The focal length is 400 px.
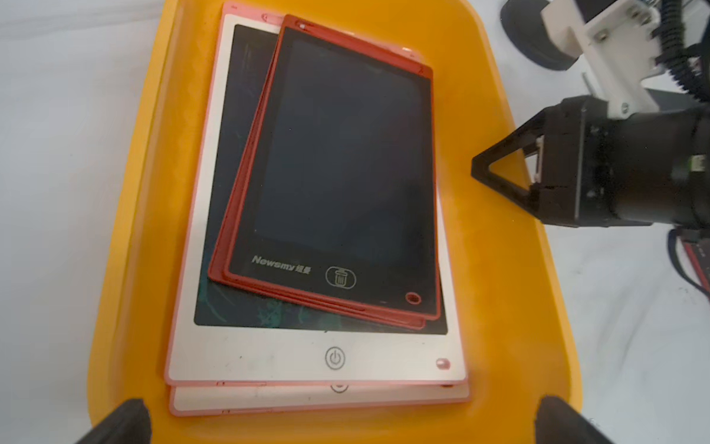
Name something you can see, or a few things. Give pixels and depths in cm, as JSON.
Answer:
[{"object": "red-framed writing tablet", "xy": [342, 165], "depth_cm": 28.3}]

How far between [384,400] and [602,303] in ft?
0.746

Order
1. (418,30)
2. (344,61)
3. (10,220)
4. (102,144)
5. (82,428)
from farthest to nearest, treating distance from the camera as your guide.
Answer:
(418,30) → (344,61) → (102,144) → (10,220) → (82,428)

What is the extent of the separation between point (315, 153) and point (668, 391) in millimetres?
343

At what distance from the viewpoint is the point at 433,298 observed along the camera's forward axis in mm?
268

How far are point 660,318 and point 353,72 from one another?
0.345 meters

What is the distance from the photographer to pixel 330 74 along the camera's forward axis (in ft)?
1.028

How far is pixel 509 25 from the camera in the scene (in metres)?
0.466

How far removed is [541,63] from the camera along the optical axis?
1.527 ft

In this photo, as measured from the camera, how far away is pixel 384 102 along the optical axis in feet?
1.056

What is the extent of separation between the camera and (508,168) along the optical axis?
27.3 cm

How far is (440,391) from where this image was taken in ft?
0.857

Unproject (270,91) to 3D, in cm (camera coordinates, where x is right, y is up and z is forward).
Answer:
(-6.2, 9.1, 28.5)

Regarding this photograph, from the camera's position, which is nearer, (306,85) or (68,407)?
(68,407)

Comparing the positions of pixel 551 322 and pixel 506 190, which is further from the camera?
pixel 506 190

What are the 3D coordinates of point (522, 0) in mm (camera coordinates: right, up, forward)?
(211, 262, 490)

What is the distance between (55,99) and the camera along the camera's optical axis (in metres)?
0.258

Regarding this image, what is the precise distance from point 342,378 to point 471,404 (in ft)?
0.293
